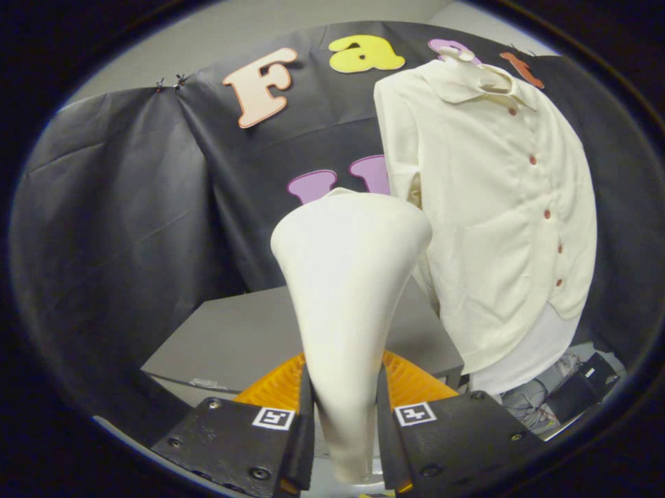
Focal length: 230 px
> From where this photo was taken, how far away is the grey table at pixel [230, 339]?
About 12.7 in.
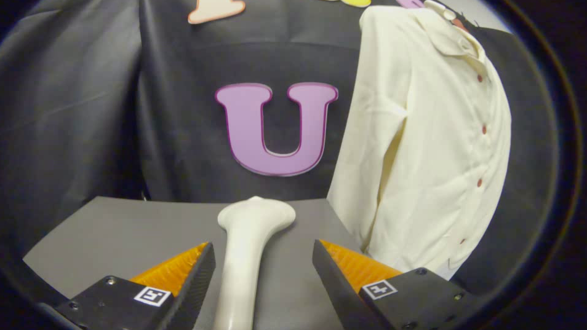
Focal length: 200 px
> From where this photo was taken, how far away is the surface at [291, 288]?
About 6.8 in.
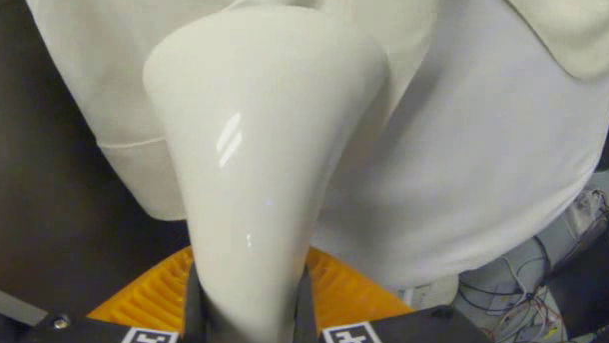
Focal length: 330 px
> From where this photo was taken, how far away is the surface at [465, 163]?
About 7.7 in.
